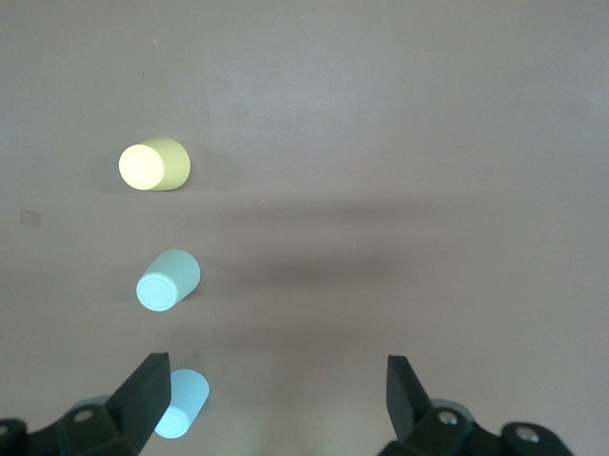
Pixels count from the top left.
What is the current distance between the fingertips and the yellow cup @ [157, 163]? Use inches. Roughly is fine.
approx 15 in
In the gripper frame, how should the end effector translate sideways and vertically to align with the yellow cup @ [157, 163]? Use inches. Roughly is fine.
left: 7 in; up: 4 in
